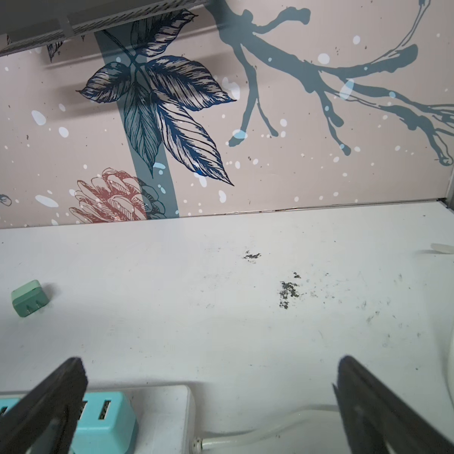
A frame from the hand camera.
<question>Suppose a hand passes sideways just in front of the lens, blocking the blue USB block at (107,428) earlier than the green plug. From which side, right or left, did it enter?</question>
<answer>Right</answer>
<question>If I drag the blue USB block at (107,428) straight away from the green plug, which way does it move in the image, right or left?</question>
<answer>Right</answer>
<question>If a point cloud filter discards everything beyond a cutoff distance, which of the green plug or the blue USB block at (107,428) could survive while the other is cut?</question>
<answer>The blue USB block</answer>
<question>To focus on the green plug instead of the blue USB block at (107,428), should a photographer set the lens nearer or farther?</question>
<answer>Farther</answer>
